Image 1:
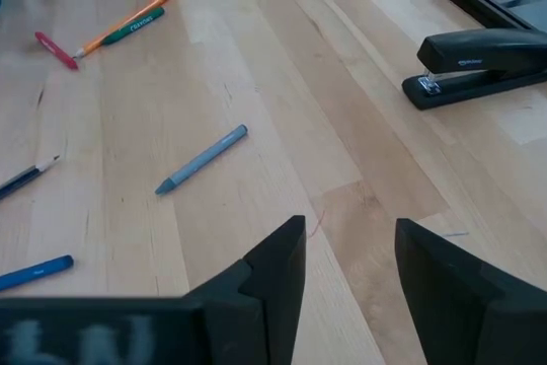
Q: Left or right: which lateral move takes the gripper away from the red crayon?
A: right
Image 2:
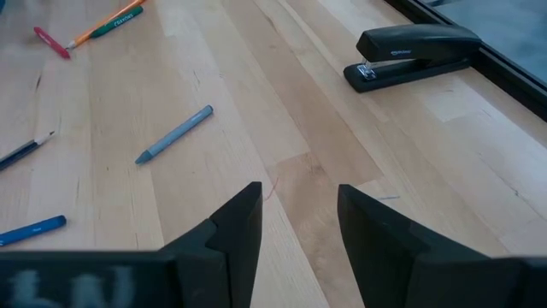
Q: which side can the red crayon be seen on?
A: left
